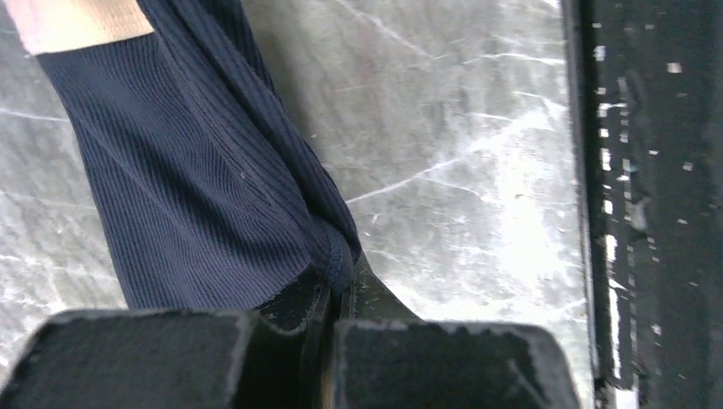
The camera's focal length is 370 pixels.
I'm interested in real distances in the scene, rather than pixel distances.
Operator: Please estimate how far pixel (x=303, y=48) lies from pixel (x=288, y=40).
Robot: 0.7 centimetres
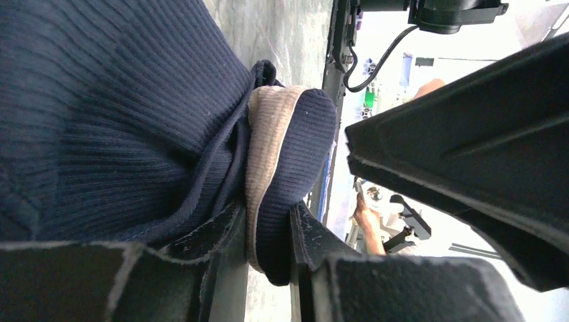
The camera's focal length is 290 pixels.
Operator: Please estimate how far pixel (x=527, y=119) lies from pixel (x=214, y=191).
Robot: 10.8 centimetres
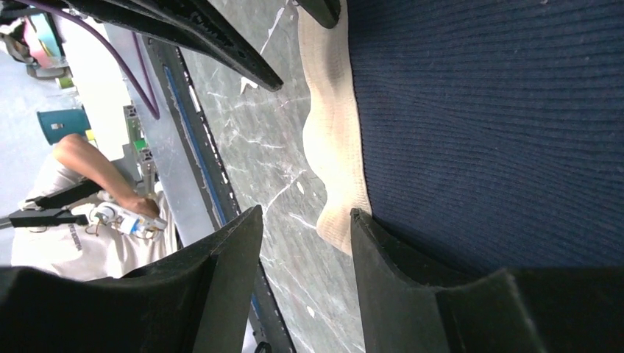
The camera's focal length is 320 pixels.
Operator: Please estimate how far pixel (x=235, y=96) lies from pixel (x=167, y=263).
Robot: 18.6 centimetres
